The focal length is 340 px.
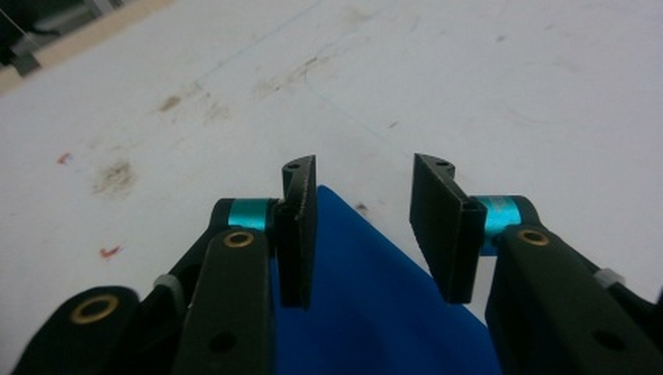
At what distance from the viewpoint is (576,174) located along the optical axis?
0.16m

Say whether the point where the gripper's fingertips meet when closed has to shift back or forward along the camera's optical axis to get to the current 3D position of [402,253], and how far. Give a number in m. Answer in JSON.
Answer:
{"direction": "forward", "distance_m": 0.039}

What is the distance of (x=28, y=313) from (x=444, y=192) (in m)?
0.21

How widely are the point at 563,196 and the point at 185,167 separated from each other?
204 millimetres

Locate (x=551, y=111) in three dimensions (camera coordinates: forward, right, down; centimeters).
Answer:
(18.4, 12.0, -4.1)

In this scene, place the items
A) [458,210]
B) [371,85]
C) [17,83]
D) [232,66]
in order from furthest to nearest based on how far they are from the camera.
[17,83], [232,66], [371,85], [458,210]

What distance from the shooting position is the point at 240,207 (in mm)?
87

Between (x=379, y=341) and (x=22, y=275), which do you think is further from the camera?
(x=22, y=275)

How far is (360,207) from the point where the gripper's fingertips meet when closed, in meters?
0.06

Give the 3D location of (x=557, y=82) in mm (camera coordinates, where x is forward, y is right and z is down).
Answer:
(195, 131, -61)

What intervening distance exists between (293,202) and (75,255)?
0.17 m

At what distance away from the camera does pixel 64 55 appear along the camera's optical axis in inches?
13.22

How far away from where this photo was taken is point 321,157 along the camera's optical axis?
0.19 metres

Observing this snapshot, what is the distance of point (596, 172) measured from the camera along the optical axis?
16.0cm

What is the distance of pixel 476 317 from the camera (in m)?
0.13

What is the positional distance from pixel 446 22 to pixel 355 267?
194 mm

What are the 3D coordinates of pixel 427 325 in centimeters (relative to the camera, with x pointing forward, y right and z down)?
(13.3, 3.8, 5.5)

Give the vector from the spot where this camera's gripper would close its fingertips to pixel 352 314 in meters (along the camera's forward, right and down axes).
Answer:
(0.029, 0.000, 0.047)

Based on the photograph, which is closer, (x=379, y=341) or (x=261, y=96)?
(x=379, y=341)

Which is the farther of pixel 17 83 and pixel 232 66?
pixel 17 83

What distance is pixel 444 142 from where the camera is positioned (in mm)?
185

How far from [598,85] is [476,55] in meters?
0.07

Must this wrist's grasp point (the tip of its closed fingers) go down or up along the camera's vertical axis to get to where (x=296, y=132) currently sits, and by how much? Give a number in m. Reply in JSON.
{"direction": "up", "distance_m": 0.040}

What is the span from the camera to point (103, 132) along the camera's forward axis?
242 mm

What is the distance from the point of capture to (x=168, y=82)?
26.1 centimetres

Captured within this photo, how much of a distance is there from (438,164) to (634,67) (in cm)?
17.2

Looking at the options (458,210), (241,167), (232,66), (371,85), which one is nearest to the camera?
(458,210)
